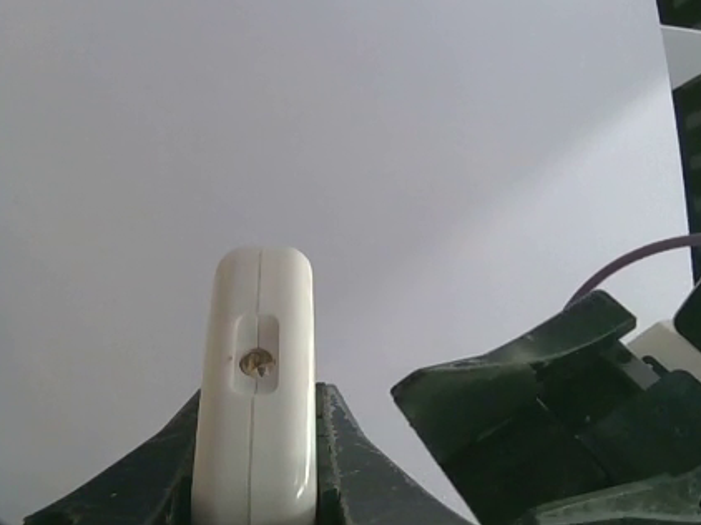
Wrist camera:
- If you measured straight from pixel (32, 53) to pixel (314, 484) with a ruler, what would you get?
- ~80.9 cm
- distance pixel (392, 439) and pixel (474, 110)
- ~43.5 cm
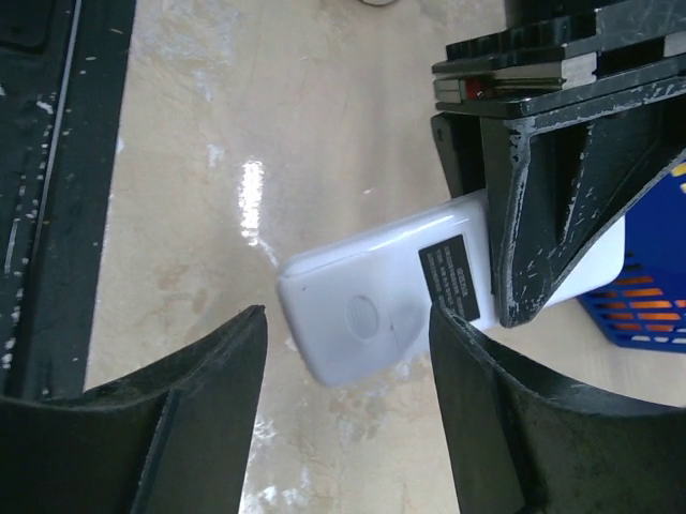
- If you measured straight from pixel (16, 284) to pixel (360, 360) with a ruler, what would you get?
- ~23.9 cm
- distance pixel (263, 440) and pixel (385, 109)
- ~32.1 cm
